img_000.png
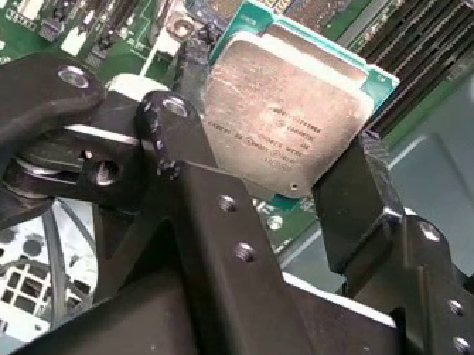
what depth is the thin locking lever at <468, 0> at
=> Maybe 22.2cm.
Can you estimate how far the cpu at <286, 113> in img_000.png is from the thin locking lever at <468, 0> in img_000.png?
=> Straight line: 12.8cm.
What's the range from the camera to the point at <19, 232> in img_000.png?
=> Somewhere near 31.6cm.
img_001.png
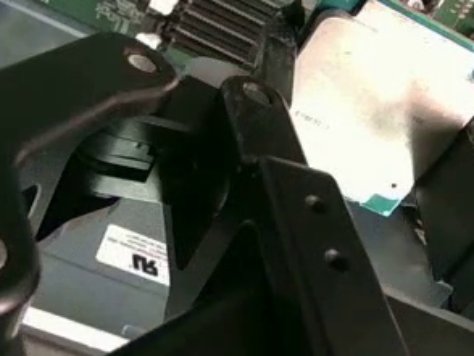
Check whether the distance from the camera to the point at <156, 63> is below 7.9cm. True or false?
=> False
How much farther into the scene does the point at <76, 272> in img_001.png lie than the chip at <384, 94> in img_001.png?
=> Around 5.5cm deeper.
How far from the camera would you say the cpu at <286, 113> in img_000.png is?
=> It's 14.0cm away.
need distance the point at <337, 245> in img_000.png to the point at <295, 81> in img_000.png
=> Somewhere around 4.1cm.
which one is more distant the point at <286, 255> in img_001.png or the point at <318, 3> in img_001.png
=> The point at <318, 3> in img_001.png, it's more distant.
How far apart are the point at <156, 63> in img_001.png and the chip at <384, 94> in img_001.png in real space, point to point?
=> Somewhere around 5.4cm.
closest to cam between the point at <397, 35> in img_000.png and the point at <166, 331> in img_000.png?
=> The point at <166, 331> in img_000.png, it seems.
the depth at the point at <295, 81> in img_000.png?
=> I'd estimate 13.6cm.
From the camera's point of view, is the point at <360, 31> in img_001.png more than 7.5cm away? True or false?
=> True
